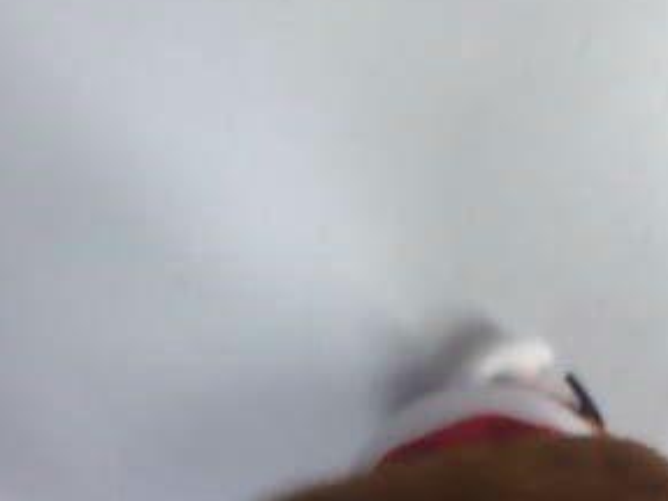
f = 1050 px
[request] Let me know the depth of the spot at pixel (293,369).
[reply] 209 mm
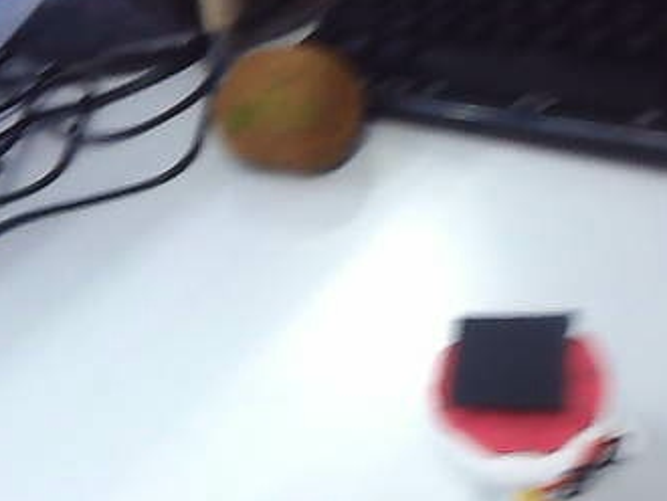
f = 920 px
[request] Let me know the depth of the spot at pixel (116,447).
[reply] 352 mm
